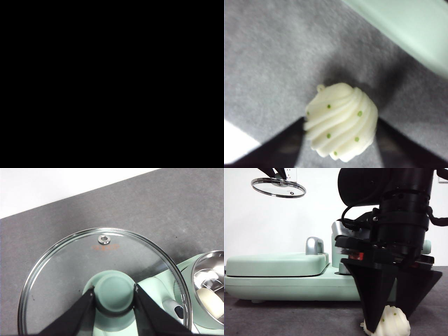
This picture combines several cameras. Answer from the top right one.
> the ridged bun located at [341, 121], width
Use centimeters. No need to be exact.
Roughly 5 centimeters
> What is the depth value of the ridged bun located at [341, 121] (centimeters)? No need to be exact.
Roughly 10 centimeters
